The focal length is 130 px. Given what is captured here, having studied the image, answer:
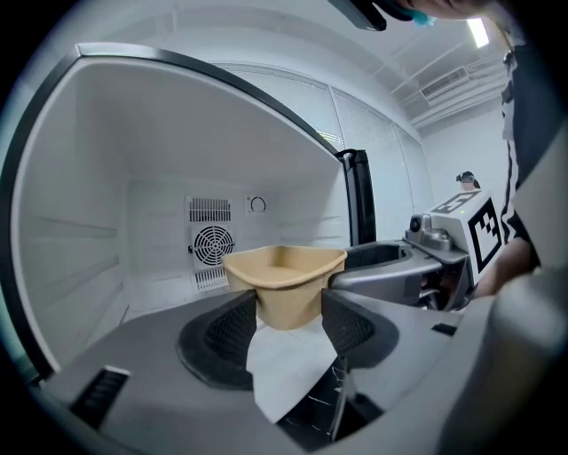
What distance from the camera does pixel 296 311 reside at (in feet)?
0.291

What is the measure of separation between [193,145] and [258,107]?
95mm

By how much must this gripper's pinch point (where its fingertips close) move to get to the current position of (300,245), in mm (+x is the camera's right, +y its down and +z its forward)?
(26, -6, 220)

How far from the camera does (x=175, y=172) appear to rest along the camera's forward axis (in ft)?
0.614

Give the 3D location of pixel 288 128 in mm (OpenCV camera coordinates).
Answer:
(3, -121, 143)

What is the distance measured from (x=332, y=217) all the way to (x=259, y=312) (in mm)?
229

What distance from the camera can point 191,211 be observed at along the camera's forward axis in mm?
235

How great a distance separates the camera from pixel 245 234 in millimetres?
322

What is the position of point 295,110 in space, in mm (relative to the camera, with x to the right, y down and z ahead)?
(68, -840, 794)

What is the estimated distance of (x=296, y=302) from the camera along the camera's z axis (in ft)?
0.290

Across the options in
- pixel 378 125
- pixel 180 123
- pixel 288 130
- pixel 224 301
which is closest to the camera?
pixel 224 301

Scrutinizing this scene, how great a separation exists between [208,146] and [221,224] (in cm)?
17.0

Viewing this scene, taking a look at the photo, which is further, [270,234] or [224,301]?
[270,234]

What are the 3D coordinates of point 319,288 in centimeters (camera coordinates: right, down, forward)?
(2.4, 4.6, 9.4)

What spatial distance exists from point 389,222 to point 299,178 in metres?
1.212

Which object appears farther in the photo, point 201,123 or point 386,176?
point 386,176

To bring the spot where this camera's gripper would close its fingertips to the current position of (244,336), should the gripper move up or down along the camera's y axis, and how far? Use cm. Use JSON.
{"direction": "down", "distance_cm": 1.9}

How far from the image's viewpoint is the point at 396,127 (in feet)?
4.223

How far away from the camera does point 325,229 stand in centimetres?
28.2

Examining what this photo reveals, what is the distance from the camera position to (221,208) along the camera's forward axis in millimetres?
282

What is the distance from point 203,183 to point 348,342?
0.324 m

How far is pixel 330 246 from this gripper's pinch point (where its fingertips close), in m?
0.186

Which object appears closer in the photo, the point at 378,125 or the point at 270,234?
the point at 270,234

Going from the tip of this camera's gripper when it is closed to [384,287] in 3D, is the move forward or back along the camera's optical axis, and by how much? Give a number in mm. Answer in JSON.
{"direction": "back", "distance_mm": 27}

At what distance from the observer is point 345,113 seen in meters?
0.946

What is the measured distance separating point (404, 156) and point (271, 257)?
2106mm

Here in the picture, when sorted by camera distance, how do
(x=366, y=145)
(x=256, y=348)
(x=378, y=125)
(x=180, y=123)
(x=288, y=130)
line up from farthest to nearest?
(x=378, y=125)
(x=366, y=145)
(x=256, y=348)
(x=288, y=130)
(x=180, y=123)
